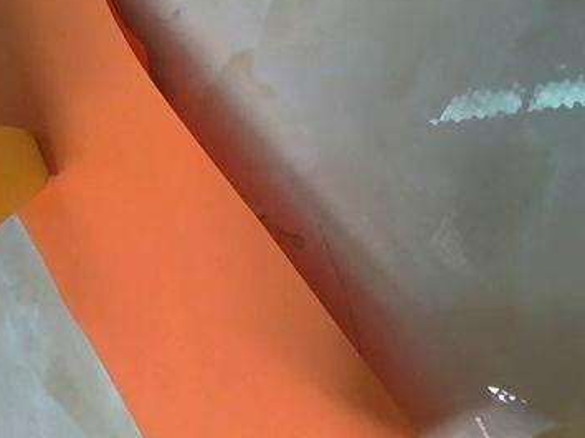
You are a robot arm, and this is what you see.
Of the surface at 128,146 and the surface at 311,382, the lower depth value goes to the surface at 311,382.
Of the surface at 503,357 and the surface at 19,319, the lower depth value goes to the surface at 503,357.
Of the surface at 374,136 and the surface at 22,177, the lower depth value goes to the surface at 374,136.
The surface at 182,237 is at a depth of 0.137m.
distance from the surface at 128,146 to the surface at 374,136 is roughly 0.069m
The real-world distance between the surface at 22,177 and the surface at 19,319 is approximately 0.094m.
